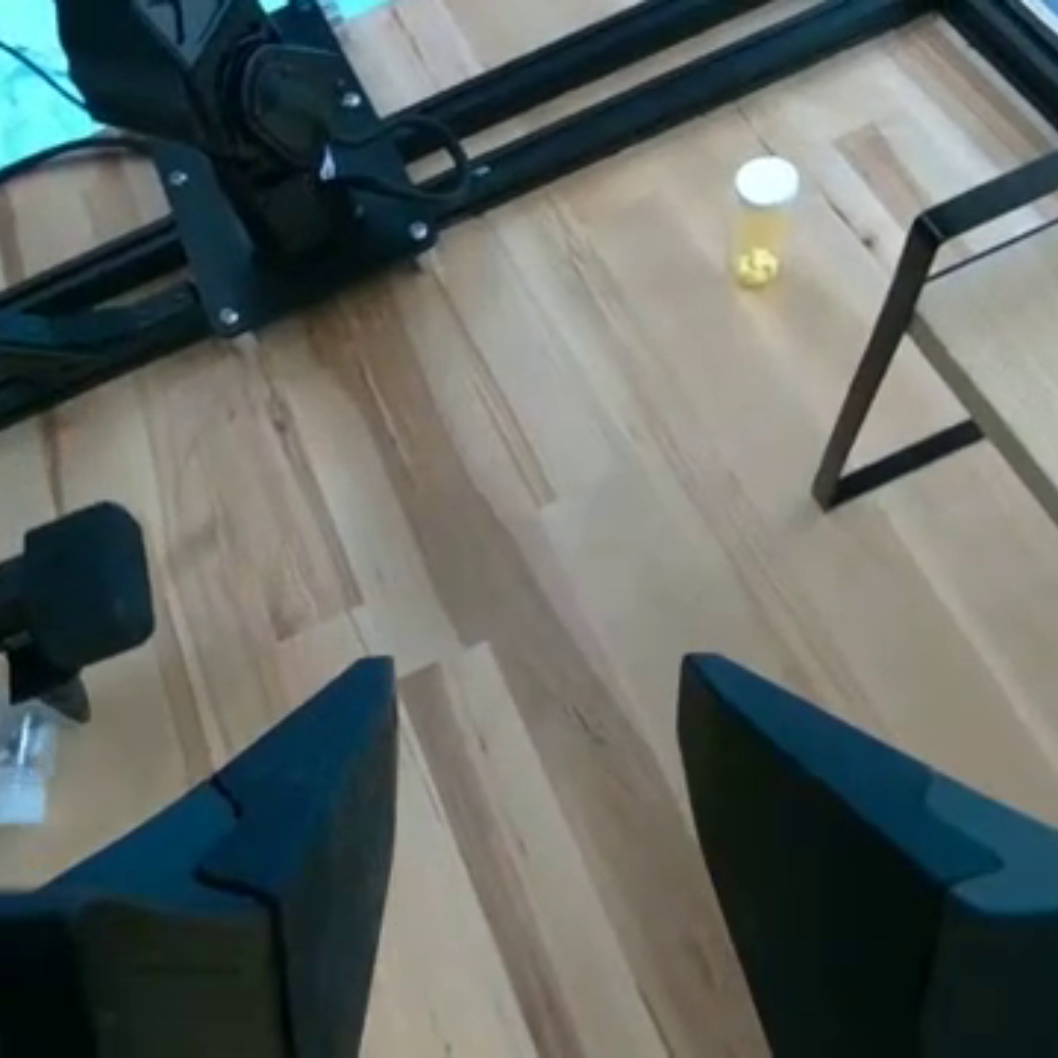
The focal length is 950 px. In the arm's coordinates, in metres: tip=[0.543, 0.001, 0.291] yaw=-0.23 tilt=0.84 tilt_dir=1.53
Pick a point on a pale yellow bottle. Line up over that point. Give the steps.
Pale yellow bottle: at (768, 180)
Where the gripper would land: (646, 907)
Offset right in the image ≈ 0.079 m
Offset up in the image ≈ 0.293 m
Image right, in the arm's axes = (cos(yaw), sin(yaw)) = (cos(-0.23), sin(-0.23)) = (0.974, -0.228)
Image up, in the arm's axes = (-sin(yaw), cos(yaw)) = (0.228, 0.974)
Move = offset right * image right + offset up * image up = 0.079 * (0.974, -0.228) + 0.293 * (0.228, 0.974) = (0.144, 0.267) m
Goal = tip + move = (0.543, 0.001) + (0.144, 0.267) = (0.687, 0.268) m
Length of the move = sqrt(0.144^2 + 0.267^2) = 0.303 m
Already lined up (within 0.02 m)? 0.303 >= 0.02, so no
